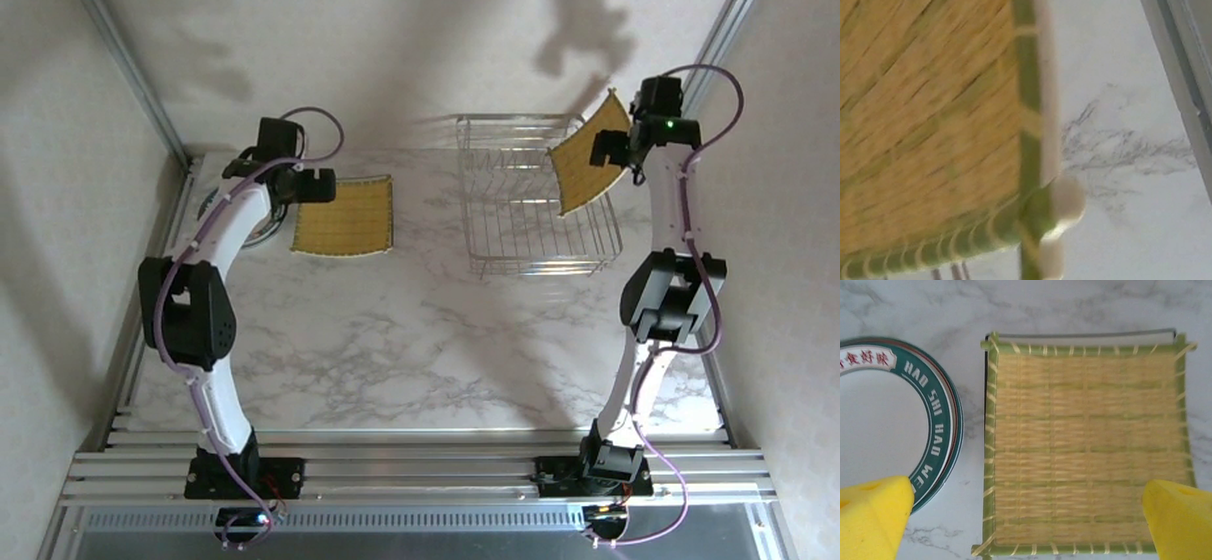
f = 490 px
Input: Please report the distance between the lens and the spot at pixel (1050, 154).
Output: 3.9 in.
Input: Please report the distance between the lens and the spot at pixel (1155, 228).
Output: 12.9 in.
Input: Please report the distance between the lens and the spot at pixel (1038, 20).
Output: 4.2 in.
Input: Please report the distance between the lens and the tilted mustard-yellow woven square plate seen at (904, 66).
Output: 7.0 in.
